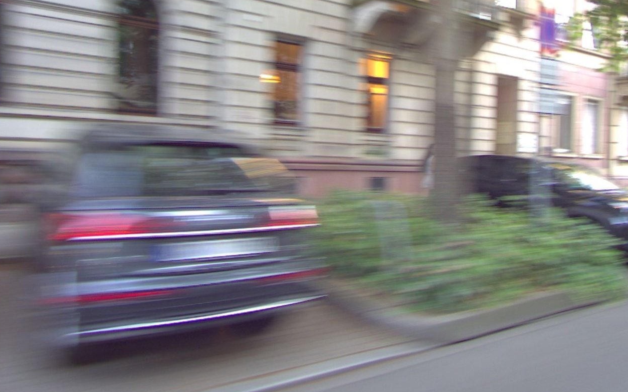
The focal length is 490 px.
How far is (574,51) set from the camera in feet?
54.3

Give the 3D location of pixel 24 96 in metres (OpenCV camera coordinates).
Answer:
(-4.67, -1.56, 7.98)

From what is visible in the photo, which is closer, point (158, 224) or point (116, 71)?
point (158, 224)

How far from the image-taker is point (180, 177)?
3.24m

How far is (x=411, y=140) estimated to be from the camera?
12.7 m

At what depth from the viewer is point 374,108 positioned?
13266mm

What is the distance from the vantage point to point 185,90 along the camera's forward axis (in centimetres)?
938

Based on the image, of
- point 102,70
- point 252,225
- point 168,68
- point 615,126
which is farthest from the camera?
point 615,126

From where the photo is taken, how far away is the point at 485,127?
14.0 m

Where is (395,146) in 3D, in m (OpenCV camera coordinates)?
(2.06, -1.20, 12.37)

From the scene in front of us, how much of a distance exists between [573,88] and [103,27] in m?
15.0

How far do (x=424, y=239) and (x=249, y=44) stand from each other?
6.28m

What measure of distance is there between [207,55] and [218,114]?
3.66ft

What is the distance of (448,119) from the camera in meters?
5.19

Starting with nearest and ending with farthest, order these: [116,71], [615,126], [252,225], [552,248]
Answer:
[252,225], [552,248], [116,71], [615,126]

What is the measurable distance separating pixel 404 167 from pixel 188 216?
32.5ft

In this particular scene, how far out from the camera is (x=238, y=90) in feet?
32.3

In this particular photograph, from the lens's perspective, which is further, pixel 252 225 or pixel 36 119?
pixel 36 119

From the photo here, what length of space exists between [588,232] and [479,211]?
5.01 feet

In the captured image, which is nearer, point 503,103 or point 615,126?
point 503,103

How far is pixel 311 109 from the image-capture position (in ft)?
35.4

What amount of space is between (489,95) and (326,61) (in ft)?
23.4

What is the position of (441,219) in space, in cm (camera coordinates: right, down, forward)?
(138, 24, 533)
